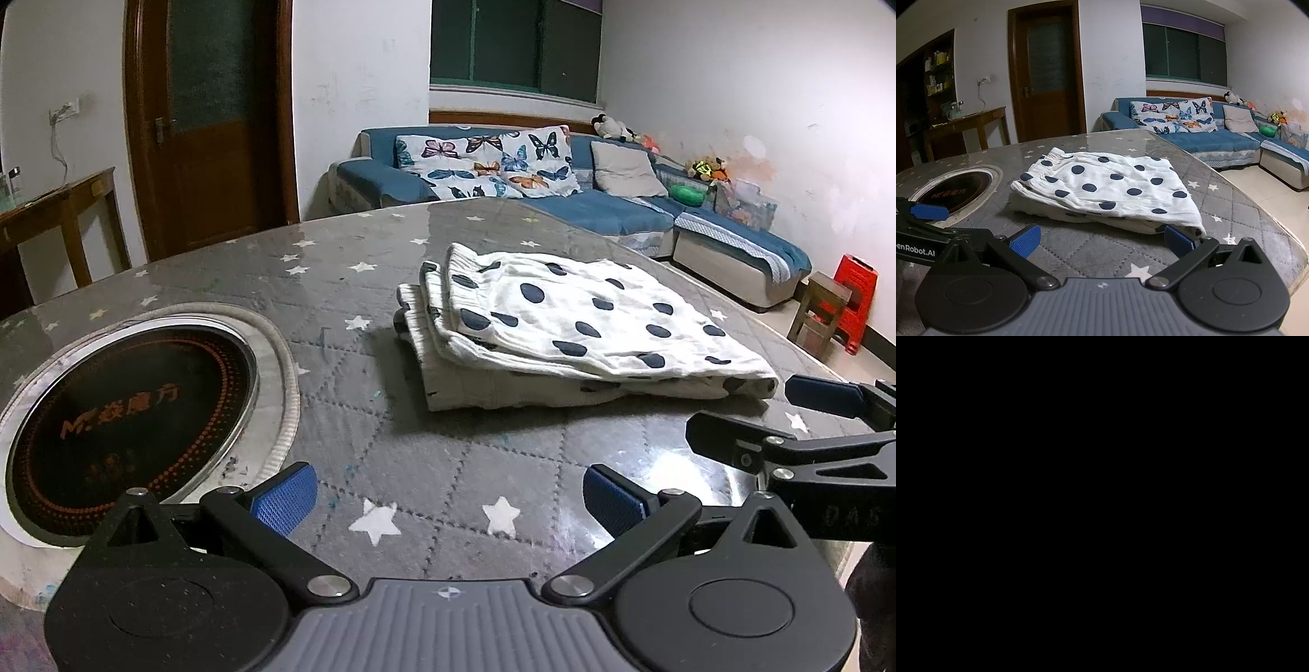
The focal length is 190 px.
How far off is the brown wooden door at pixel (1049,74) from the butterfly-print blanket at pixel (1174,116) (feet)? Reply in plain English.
The 3D distance between the butterfly-print blanket at pixel (1174,116) and the brown wooden door at pixel (1049,74) comes to 5.5 feet.
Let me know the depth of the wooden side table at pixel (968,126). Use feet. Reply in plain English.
From where the picture was taken, the wooden side table at pixel (968,126) is about 4.4 feet away.
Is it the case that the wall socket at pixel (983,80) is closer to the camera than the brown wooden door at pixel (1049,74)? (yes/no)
yes
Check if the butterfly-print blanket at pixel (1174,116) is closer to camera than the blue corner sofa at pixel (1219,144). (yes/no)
no
